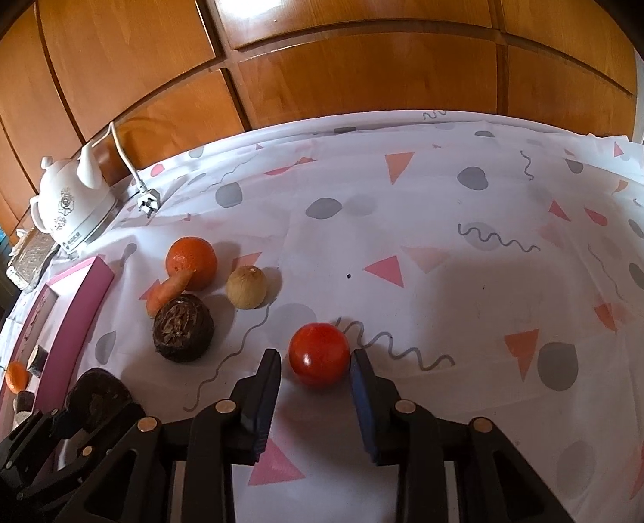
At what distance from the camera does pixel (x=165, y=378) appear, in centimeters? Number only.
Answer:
13.0
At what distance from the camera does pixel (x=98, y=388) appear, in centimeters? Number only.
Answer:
10.2
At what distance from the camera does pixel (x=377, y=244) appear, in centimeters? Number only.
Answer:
17.9
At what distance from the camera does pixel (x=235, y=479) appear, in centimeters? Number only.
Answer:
8.6
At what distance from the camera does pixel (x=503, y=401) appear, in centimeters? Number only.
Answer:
8.9
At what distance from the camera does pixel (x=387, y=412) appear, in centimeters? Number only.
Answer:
7.3
